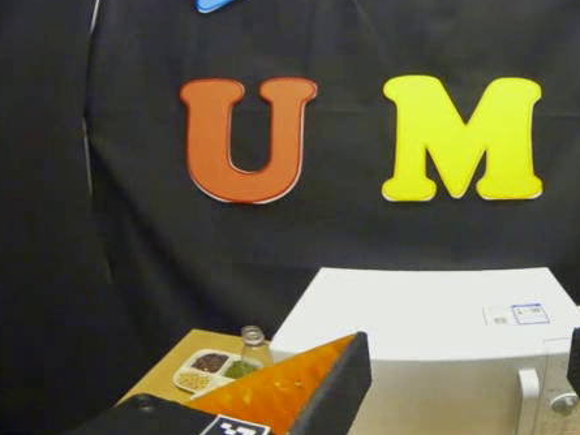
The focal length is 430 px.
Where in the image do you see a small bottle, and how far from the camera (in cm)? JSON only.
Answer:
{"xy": [253, 344], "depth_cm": 58.8}

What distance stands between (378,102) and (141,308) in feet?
2.736

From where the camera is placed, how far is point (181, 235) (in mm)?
961

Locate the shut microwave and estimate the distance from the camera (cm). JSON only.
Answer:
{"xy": [443, 377], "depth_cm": 42.9}

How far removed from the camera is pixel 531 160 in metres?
0.760

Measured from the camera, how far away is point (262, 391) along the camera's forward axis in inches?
4.60

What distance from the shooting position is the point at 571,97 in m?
0.707

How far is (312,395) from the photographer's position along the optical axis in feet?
0.372

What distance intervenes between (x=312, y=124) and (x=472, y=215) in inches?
15.93

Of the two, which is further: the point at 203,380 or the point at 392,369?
the point at 203,380

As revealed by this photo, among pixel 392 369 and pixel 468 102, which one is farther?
pixel 468 102

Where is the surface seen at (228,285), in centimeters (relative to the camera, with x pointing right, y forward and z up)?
(-15.2, 96.1, -17.7)

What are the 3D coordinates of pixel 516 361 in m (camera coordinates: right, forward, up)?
(0.234, 0.399, -0.197)

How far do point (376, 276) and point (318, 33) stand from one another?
0.576m

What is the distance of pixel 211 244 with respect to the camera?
95.0 centimetres

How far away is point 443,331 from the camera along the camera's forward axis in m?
0.469

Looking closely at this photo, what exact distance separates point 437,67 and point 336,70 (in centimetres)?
21.4

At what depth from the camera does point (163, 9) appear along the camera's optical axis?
87.8 centimetres
